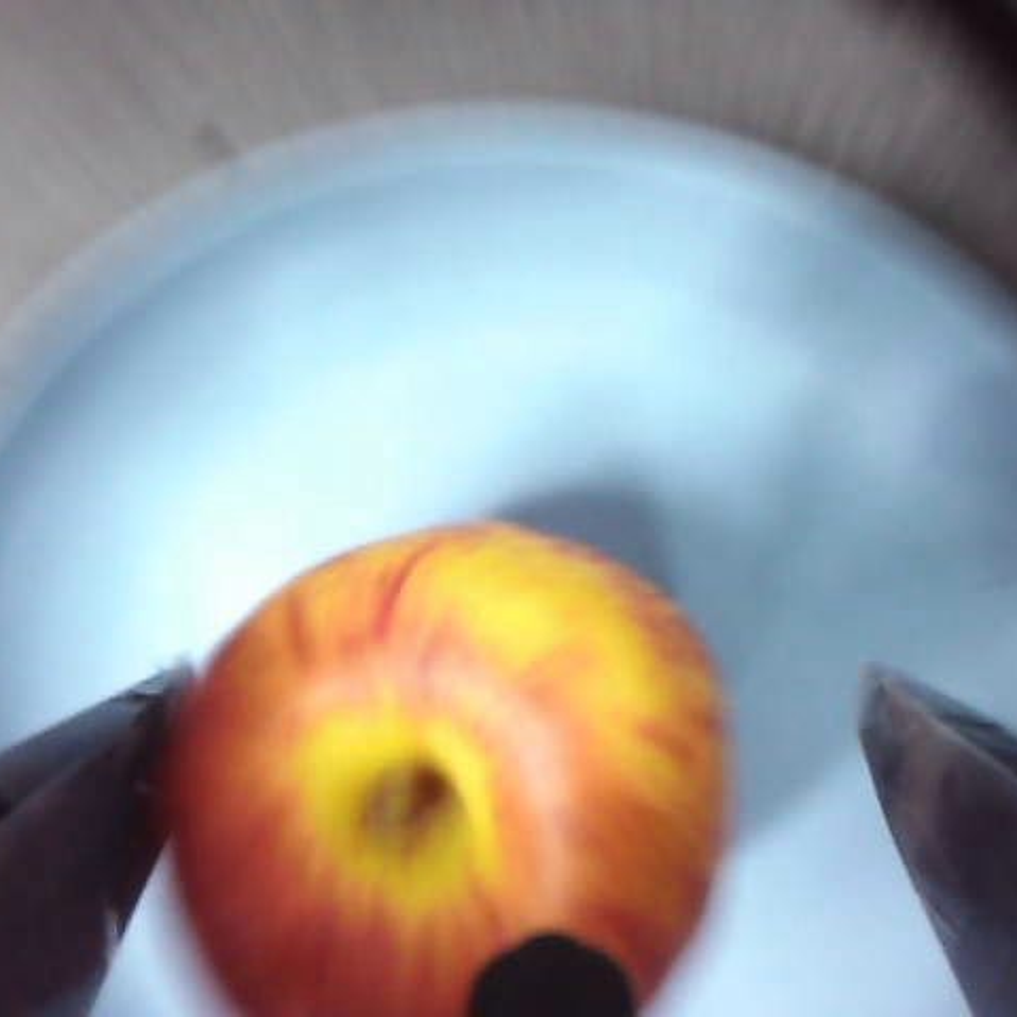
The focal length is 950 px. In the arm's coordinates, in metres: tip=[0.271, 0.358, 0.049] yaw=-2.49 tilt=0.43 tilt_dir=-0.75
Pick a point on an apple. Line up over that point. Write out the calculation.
Apple: pixel (445, 774)
Spot straight below the gripper: (543, 735)
Gap right in the picture ~ -0.009 m
Gap up in the picture ~ 0.000 m
Picture right, in the arm's axes = (cos(yaw), sin(yaw)) = (cos(-2.49), sin(-2.49)) = (-0.795, -0.606)
Picture up, in the arm's axes = (-sin(yaw), cos(yaw)) = (0.606, -0.795)
Move = gap right * picture right + gap up * picture up = -0.009 * (-0.795, -0.606) + 0.000 * (0.606, -0.795) = (0.007, 0.005) m
New position = tip + move = (0.271, 0.358) + (0.007, 0.005) = (0.278, 0.363) m
Distance to move = sqrt(0.007**2 + 0.005**2) = 0.009 m
Lined up already (within 0.02 m)? 0.009 < 0.02, so yes
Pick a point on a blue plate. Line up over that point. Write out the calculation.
Blue plate: pixel (691, 337)
Spot straight below the gripper: (543, 735)
Gap right in the picture ~ 0.021 m
Gap up in the picture ~ 0.058 m
Picture right, in the arm's axes = (cos(yaw), sin(yaw)) = (cos(-2.49), sin(-2.49)) = (-0.795, -0.606)
Picture up, in the arm's axes = (-sin(yaw), cos(yaw)) = (0.606, -0.795)
Move = gap right * picture right + gap up * picture up = 0.021 * (-0.795, -0.606) + 0.058 * (0.606, -0.795) = (0.018, -0.059) m
New position = tip + move = (0.271, 0.358) + (0.018, -0.059) = (0.289, 0.299) m
Distance to move = sqrt(0.018**2 + (-0.059)**2) = 0.062 m
Lined up already (within 0.02 m)? 0.062 >= 0.02, so no
